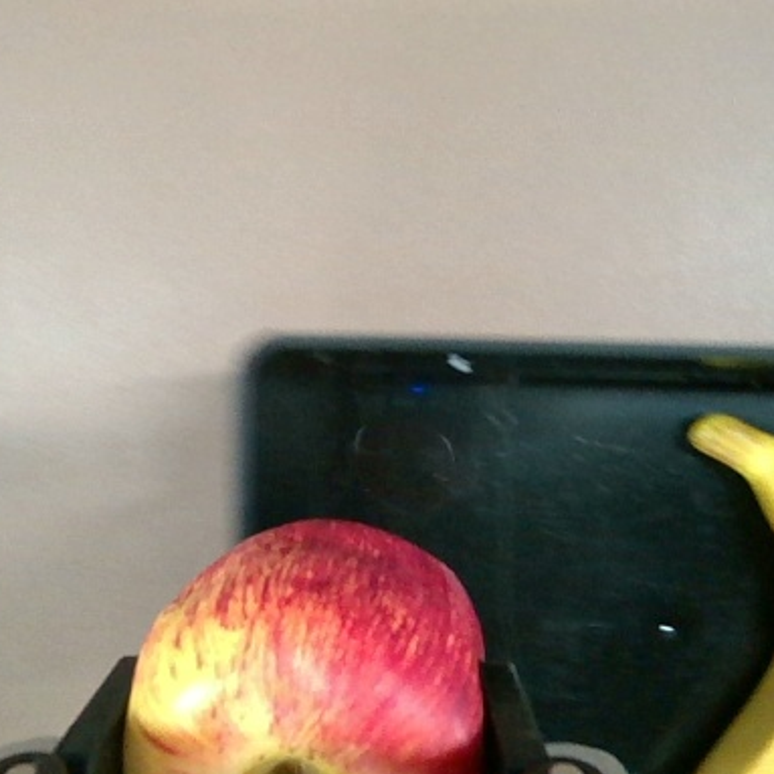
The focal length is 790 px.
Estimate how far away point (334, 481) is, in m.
0.334
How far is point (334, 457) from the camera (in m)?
0.333
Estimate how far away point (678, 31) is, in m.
0.307
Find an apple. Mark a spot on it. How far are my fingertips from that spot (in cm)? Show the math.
Where the fingertips would meet: pixel (314, 721), depth ~ 16.4 cm
Apple: pixel (306, 728), depth ~ 12.3 cm
Forward = object depth - fingertip depth = 12.3 - 16.4 = -4.1 cm
Right of the fingertips ~ 0.1 cm
Down from the fingertips ~ -1.4 cm
Distance = sqrt(forward**2 + right**2 + down**2) = sqrt((-4.1)**2 + 0.1**2 + (-1.4)**2) = 4.3 cm
